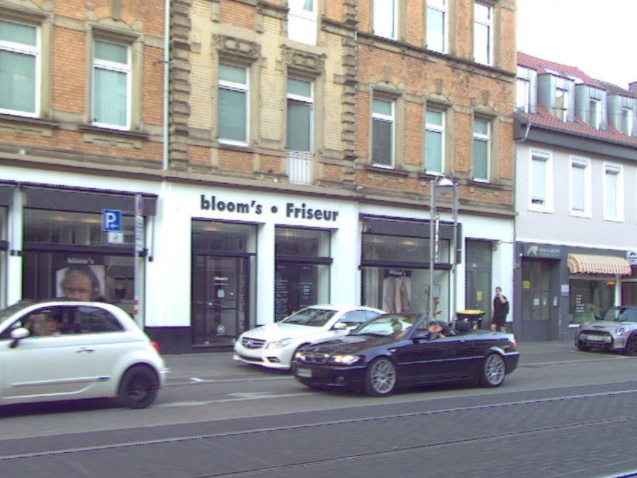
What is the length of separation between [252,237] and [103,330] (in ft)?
34.0

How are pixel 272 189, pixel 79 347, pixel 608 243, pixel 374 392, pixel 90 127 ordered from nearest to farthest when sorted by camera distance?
pixel 79 347 < pixel 374 392 < pixel 90 127 < pixel 272 189 < pixel 608 243

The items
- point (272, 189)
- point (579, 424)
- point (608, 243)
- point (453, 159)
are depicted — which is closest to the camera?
point (579, 424)

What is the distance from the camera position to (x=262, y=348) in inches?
567

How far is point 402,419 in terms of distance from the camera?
8.19m

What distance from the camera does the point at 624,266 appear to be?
97.7ft

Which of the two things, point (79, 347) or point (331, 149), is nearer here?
point (79, 347)

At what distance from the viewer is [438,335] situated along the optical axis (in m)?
12.2

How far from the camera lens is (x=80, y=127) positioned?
16.1 meters

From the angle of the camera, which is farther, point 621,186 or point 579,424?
point 621,186

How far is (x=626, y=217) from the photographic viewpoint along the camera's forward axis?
3097cm

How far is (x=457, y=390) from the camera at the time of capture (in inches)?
426

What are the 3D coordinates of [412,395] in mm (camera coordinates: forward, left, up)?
(10253, -1310, -2154)

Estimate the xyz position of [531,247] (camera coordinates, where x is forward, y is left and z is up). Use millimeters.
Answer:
(26704, -7439, -330)

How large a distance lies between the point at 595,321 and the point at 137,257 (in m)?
14.0

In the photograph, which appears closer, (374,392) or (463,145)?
(374,392)

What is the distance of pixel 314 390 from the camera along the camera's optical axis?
11128 millimetres

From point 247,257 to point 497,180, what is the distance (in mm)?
10285

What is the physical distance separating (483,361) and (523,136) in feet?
51.3

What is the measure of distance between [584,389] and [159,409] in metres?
6.48

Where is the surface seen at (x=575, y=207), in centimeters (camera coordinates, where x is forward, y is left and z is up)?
(2878, -957, 109)

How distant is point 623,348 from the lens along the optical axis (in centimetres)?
2270

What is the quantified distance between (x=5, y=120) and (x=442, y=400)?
11019mm
